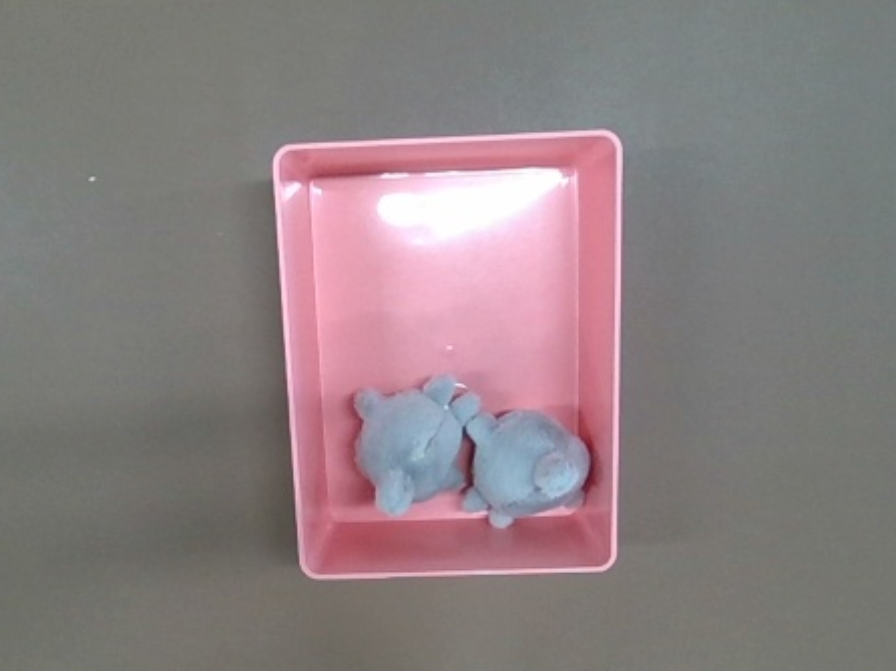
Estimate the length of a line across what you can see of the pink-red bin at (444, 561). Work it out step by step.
True span ≈ 24.8 cm
Opposite edges: (285, 360), (620, 350)
Span in pixels = √((620 − 285)² + (360 − 350)²) = 335 px
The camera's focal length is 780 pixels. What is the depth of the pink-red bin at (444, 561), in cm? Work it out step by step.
Depth = focal length × true span ÷ span in pixels = 780 × 24.8 ÷ 335 = 57.7 cm
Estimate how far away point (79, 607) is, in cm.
71.7
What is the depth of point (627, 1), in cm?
60.0
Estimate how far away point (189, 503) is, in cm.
69.3
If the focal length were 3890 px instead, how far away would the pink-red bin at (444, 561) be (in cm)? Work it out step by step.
Depth = focal length × true span ÷ span in pixels = 3890 × 24.8 ÷ 335 = 288.0 cm
